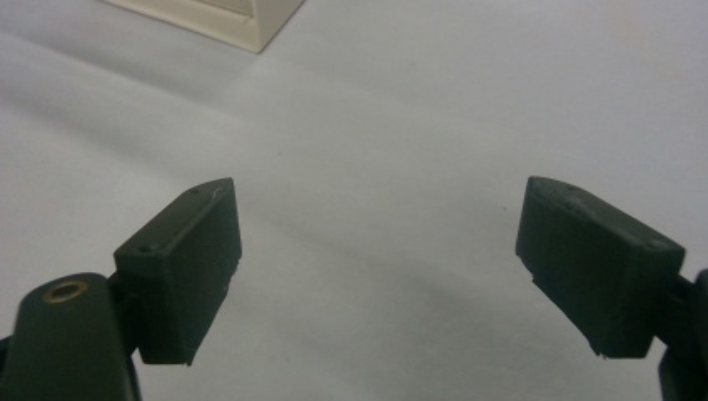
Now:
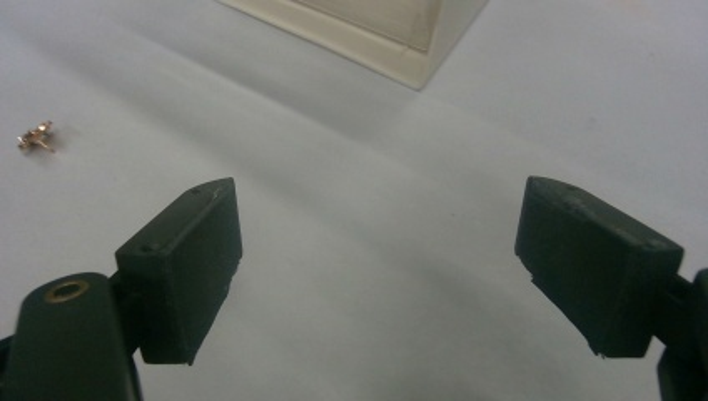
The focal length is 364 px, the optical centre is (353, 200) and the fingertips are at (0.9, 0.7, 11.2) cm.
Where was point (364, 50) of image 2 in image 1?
[209, 23]
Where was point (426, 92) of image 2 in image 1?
[266, 54]
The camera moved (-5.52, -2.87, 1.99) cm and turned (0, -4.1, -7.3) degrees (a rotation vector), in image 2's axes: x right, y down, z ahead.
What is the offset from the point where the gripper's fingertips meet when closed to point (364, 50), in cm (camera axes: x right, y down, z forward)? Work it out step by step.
In image 1: (209, 23)
Lens distortion: small
Corrected for the turn = (209, 23) rotated by (0, 4.1, 7.3) degrees = (261, 12)
Shift in x = 261 - 364 = -103 px
Pixels from centre = 261 - 353 = -92 px
Depth = (focal length * move right - pixels from centre * move ahead) / shift = (364 * (-5.52) - (-92) * 1.99) / (-103) = (-2009.28 - (-183.08)) / (-103) = -1826.2 / (-103) = 17.7 cm
Right of the camera = (x - centre x) * depth / focal length = (364 - 353) * 17.7 / 364 = 0.5 cm
Down from the camera = (y - centre y) * depth / focal length = (50 - 200) * 17.7 / 364 = -7.3 cm
Offset = (right, down, depth) - fingertips = (0.5, -7.3, 17.7) - (0.9, 0.7, 11.2) = (-0.4, -8.0, 6.5) cm
Would the fingertips close on that exact spot? no
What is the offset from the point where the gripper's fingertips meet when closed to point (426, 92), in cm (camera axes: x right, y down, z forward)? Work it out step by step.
In image 1: (266, 54)
Lens distortion: small
Corrected for the turn = (266, 54) rotated by (0, 4.1, 7.3) degrees = (312, 48)
Shift in x = 312 - 426 = -114 px
Pixels from centre = 312 - 353 = -41 px
Depth = (focal length * move right - pixels from centre * move ahead) / shift = (364 * (-5.52) - (-41) * 1.99) / (-114) = (-2009.28 - (-81.59)) / (-114) = -1927.69 / (-114) = 16.9 cm
Right of the camera = (x - centre x) * depth / focal length = (426 - 353) * 16.9 / 364 = 3.4 cm
Down from the camera = (y - centre y) * depth / focal length = (92 - 200) * 16.9 / 364 = -5.0 cm
Offset = (right, down, depth) - fingertips = (3.4, -5.0, 16.9) - (0.9, 0.7, 11.2) = (2.5, -5.7, 5.7) cm
Would the fingertips close on that exact spot? no
